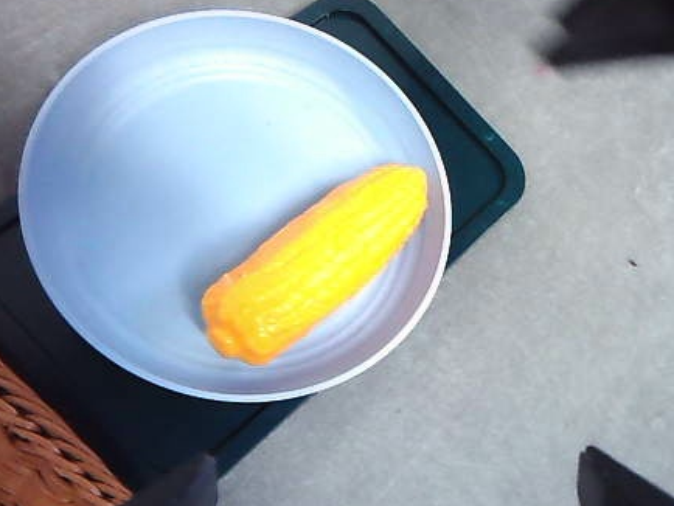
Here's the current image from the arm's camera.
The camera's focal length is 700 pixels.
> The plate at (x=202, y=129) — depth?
About 39.1 centimetres.
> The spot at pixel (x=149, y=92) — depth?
About 38.8 centimetres.
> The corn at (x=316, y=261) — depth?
About 33.9 centimetres.
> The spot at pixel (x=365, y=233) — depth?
About 35.0 centimetres.
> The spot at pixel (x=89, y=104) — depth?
About 36.9 centimetres.
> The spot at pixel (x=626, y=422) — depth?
About 37.4 centimetres.
